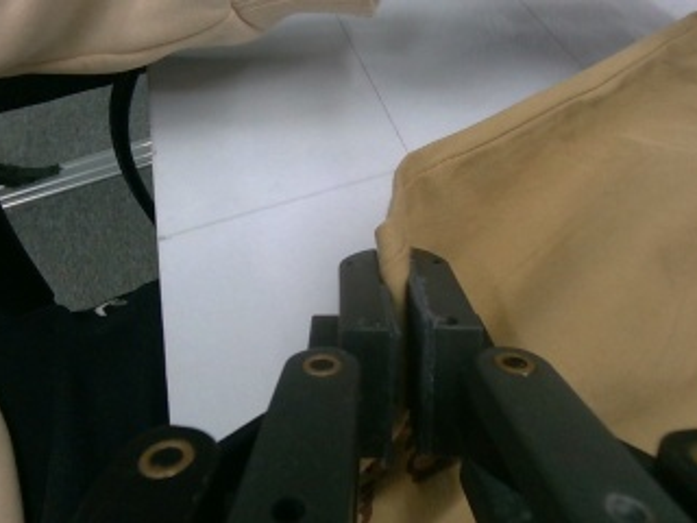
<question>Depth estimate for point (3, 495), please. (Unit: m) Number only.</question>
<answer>0.205</answer>
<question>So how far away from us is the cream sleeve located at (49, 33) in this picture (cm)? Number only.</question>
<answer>19.2</answer>
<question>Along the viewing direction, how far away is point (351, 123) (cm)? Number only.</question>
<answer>21.1</answer>
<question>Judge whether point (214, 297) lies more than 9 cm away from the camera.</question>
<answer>Yes</answer>
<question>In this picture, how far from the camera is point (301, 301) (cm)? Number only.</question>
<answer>16.7</answer>
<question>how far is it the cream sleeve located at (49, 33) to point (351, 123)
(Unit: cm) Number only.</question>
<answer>13.0</answer>
